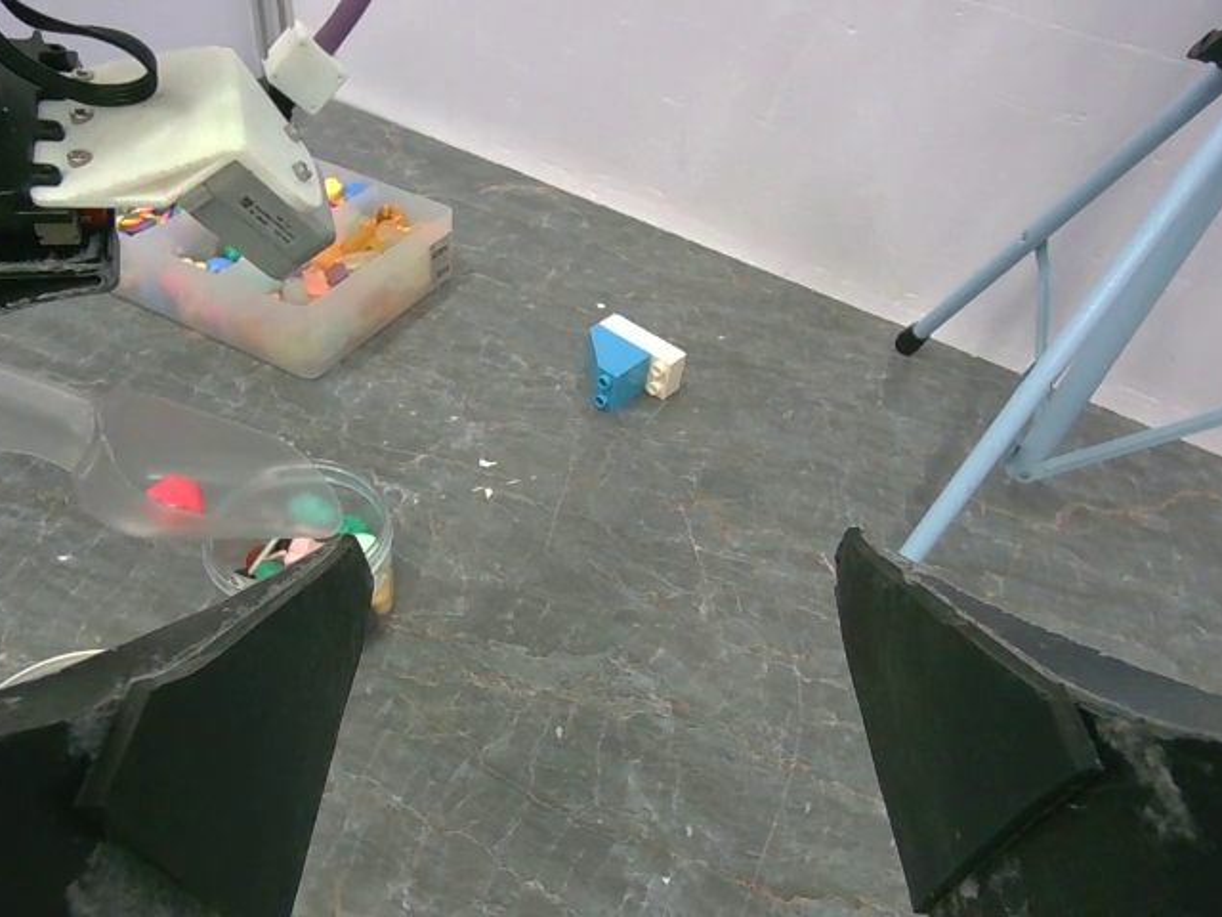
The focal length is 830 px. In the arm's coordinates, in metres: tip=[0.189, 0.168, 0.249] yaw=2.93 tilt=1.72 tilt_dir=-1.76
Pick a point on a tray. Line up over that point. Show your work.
Tray: pixel (348, 316)
Going straight down, the gripper lands: below the picture
Error right in the picture: about -0.147 m
Error up in the picture: about 0.371 m
Picture right, in the arm's axes = (cos(yaw), sin(yaw)) = (cos(2.93), sin(2.93)) = (-0.978, 0.210)
Picture up, in the arm's axes = (-sin(yaw), cos(yaw)) = (-0.210, -0.978)
Move = error right * picture right + error up * picture up = -0.147 * (-0.978, 0.210) + 0.371 * (-0.210, -0.978) = (0.066, -0.394) m
New position = tip + move = (0.189, 0.168) + (0.066, -0.394) = (0.255, -0.226) m
Distance to move = sqrt(0.066^2 + (-0.394)^2) = 0.399 m
Already lined up (within 0.02 m)? 0.399 >= 0.02, so no
